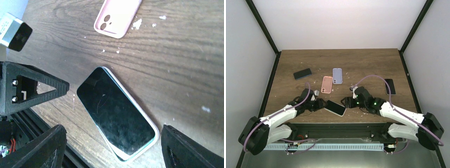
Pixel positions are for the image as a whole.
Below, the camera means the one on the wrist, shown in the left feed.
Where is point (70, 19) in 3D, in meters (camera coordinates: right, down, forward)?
(-0.104, -0.165, 0.345)

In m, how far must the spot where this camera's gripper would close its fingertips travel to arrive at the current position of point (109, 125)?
0.125

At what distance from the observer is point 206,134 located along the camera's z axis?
0.519ft

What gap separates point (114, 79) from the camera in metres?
0.229

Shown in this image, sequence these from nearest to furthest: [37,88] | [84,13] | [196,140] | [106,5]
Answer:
1. [196,140]
2. [37,88]
3. [106,5]
4. [84,13]

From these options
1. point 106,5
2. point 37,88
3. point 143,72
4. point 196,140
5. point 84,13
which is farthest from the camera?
point 84,13

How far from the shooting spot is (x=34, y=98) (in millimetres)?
181

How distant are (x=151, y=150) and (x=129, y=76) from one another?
11.3 centimetres

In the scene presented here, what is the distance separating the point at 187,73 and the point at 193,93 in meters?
0.028

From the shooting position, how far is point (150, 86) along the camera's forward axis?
0.671 feet

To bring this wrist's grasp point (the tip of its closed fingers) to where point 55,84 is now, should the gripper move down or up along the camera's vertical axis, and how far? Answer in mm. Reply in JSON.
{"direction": "up", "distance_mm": 35}

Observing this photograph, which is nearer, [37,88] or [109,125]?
[109,125]

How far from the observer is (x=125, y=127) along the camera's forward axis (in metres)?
0.201

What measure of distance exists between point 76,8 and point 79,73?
6.95 inches

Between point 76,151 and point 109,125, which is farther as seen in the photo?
point 76,151

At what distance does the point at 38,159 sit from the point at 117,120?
0.156 m

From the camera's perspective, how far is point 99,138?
0.234m

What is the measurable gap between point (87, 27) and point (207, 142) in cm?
29.4

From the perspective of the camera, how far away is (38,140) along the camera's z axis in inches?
2.71

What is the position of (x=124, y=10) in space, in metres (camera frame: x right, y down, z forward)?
(0.024, -0.139, 0.255)

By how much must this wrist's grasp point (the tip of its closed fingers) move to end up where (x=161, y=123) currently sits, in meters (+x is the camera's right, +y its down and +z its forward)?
(0.068, 0.019, 0.091)

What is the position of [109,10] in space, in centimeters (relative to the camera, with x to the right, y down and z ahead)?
(-0.4, -14.9, 27.6)

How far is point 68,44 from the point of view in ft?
1.082

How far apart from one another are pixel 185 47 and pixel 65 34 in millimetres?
277

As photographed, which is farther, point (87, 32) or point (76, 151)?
point (87, 32)

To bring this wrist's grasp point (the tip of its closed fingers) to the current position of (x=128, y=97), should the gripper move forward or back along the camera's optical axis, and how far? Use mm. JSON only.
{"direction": "forward", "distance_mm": 113}

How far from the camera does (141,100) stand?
0.207 meters
